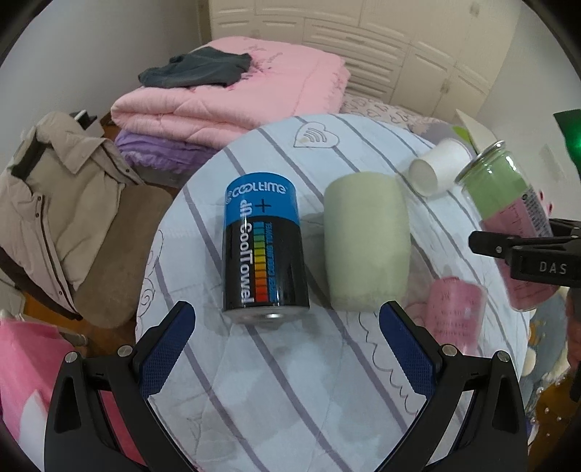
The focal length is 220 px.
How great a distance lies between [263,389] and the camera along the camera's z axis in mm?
150

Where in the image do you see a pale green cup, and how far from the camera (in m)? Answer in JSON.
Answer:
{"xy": [367, 240], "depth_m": 0.153}

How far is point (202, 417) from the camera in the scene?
5.21 inches

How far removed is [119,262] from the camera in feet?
1.553

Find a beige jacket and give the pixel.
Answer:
[47, 203]

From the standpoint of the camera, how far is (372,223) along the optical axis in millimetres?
155

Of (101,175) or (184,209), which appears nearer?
(184,209)

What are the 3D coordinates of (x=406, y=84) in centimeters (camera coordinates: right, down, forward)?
(95.9, -121.7, 126.7)

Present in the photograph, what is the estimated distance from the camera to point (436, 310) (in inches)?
6.13

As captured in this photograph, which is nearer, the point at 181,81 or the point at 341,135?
the point at 341,135

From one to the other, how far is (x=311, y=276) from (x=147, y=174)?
3.381 ft

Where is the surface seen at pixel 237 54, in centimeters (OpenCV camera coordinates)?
(-23.1, -88.9, 79.0)

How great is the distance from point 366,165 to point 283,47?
3.750 ft

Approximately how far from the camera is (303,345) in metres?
0.171

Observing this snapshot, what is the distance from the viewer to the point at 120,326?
1.328ft

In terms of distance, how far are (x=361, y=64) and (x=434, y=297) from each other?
1828mm

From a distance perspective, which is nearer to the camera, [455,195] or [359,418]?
[359,418]

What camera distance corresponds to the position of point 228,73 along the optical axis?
633 mm

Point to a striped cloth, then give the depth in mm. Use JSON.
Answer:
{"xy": [291, 381], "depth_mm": 154}

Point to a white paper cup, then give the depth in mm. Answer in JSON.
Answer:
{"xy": [439, 167], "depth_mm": 217}

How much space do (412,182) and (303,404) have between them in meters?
0.284
